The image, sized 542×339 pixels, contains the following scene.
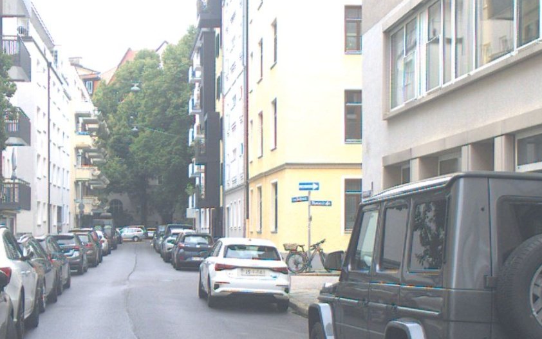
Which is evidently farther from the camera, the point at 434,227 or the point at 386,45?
the point at 386,45

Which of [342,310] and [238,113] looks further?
[238,113]

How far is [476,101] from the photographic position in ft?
59.8

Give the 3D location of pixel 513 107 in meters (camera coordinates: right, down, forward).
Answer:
(3.71, -0.90, 16.53)

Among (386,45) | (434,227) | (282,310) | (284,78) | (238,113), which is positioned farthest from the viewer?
(238,113)

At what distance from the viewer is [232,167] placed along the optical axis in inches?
2404

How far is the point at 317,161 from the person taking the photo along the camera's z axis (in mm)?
40910

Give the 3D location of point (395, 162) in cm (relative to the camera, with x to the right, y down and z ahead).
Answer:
(270, -15, 2312)

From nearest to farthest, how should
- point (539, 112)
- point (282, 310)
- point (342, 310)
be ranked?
point (342, 310), point (539, 112), point (282, 310)

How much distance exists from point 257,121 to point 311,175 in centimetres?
927

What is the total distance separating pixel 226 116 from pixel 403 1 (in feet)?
142

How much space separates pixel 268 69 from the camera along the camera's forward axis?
151 ft

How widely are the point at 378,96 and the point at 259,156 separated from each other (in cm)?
2427

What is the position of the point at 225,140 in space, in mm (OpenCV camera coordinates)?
(-2860, -1745, 65915)

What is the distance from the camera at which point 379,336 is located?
8618 mm

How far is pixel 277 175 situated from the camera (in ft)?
141

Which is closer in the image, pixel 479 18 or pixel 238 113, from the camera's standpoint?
pixel 479 18

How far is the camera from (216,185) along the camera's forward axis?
6993 centimetres

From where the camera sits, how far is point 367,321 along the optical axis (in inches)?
352

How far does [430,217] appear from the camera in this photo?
720 cm

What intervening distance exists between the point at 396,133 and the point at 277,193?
21.2 metres

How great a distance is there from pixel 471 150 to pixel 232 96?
44.0 meters

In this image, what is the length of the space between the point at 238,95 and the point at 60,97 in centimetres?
2544
